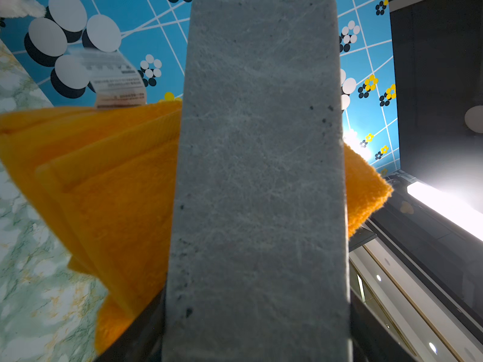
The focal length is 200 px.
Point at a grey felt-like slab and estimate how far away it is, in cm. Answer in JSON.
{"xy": [230, 257], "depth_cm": 7.5}
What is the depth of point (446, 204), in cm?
61.8
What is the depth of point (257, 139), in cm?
8.0
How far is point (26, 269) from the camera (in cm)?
33.8
